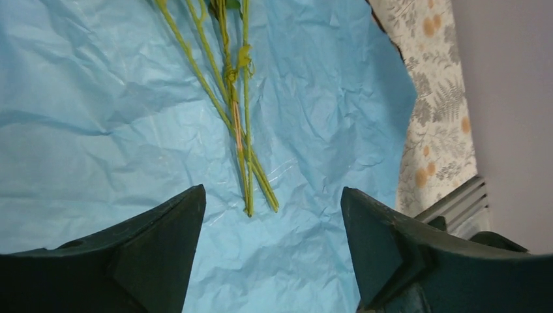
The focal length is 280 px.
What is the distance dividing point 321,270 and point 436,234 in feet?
1.00

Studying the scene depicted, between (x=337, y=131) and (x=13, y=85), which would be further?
(x=337, y=131)

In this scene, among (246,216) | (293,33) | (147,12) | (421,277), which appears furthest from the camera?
(293,33)

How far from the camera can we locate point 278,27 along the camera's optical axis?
356 millimetres

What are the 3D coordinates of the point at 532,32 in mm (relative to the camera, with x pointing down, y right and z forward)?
(-248, 496, 542)

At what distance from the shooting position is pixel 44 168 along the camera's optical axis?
0.730ft

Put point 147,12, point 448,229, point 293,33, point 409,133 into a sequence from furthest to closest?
point 448,229 → point 409,133 → point 293,33 → point 147,12

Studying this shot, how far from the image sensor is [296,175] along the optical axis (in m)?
0.37

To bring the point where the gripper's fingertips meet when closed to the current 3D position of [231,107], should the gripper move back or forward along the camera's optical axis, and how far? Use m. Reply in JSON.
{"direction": "forward", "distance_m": 0.161}

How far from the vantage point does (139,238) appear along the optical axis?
0.261 feet

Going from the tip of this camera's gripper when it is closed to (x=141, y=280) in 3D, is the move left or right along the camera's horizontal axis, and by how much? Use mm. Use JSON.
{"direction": "left", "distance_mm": 37}

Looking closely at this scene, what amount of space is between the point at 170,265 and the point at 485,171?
0.79 m

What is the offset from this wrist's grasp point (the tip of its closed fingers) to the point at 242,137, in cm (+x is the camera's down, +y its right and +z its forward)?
(-4.4, -3.8, 17.6)

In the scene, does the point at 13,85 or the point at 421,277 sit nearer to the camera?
the point at 421,277

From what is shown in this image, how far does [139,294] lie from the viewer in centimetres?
7.9

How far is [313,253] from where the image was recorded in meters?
0.37

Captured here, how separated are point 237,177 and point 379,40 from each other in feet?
1.07

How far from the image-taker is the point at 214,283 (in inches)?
12.17

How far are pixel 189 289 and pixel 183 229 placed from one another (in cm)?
21.9

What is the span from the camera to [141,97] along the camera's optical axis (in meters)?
0.27

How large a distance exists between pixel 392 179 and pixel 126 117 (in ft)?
1.18

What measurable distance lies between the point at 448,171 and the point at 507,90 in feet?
0.71

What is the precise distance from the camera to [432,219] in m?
0.55

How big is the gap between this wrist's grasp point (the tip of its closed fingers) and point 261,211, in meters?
0.20

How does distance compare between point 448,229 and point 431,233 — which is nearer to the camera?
point 431,233

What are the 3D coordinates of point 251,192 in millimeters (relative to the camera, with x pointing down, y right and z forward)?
(39, -31, 329)

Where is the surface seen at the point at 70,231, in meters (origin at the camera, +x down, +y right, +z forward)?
(0.061, -0.177, 0.236)
